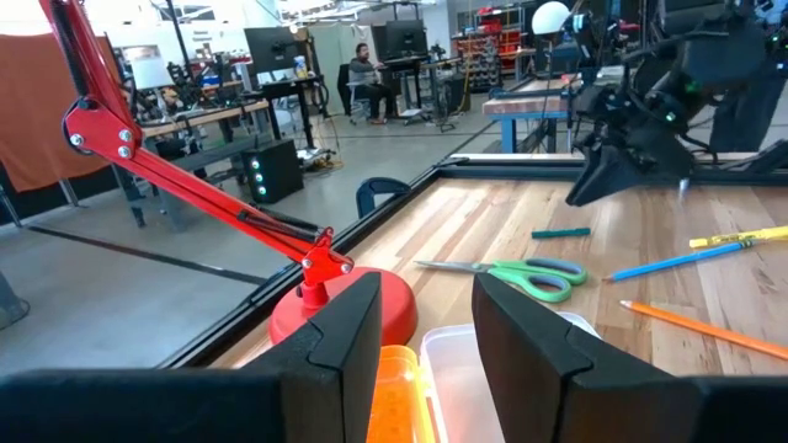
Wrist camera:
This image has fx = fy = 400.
**Question:** To carry something from the green-handled scissors @ (559,275) over to the orange pencil @ (740,339), which direction in the camera image does the arm travel, left or right?
**Answer:** right

**Question:** Panning a tight window horizontally from the green-handled scissors @ (559,275) toward the orange pencil @ (740,339): is that a pan to the right or left?
**Answer:** right

**Question:** Pushing the teal pencil @ (674,262) from its right side in the image, would it travel toward the edge or the middle of the photo?
**Answer:** the middle

